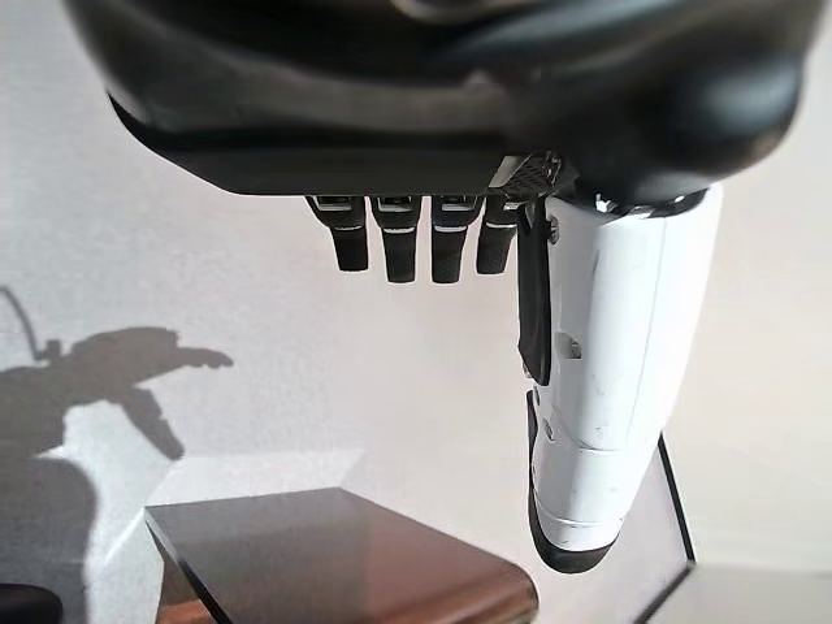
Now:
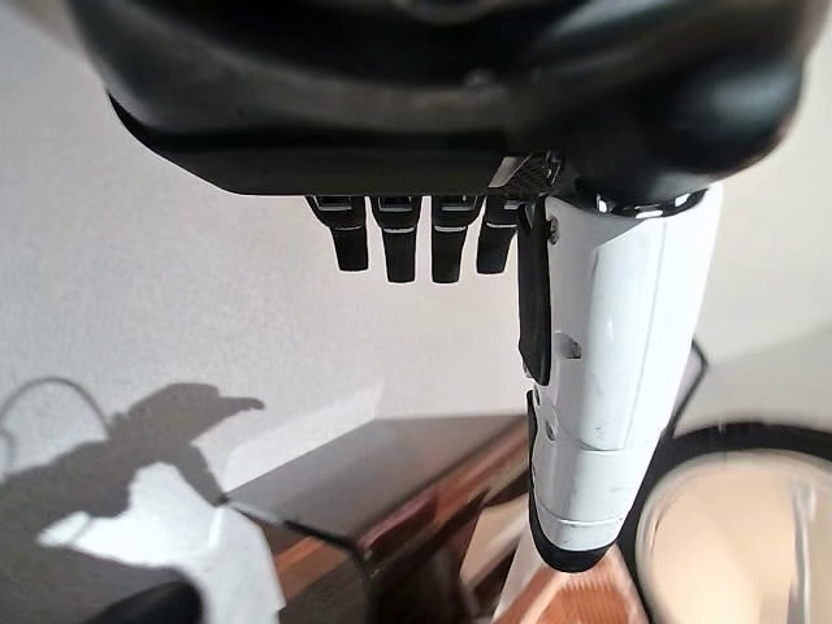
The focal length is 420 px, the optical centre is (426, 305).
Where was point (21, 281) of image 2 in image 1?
[68, 203]
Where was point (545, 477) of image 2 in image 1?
on the gripper
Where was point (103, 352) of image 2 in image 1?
[106, 304]
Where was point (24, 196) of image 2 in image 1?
[115, 130]
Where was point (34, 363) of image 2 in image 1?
[35, 286]
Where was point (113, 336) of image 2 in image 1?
[125, 291]
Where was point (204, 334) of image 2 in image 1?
[213, 327]
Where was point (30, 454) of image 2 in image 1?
out of view
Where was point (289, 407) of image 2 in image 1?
[258, 437]
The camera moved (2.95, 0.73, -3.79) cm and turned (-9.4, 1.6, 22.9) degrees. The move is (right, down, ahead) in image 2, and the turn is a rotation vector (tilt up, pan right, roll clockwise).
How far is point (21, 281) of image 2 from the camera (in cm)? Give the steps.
Match in image 1: (68, 203)
Lens distortion: small
With the camera's turn undone = (68, 203) rotated by (9.4, -1.6, -22.9) degrees = (12, 286)
Parallax in x = 12 - 21 = -9 px, too small to triangulate
Depth by eye ~ 43.6 cm
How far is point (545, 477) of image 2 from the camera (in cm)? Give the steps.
Match in image 1: it moves with the camera, so can't triangulate
Depth by eye ~ 11.2 cm
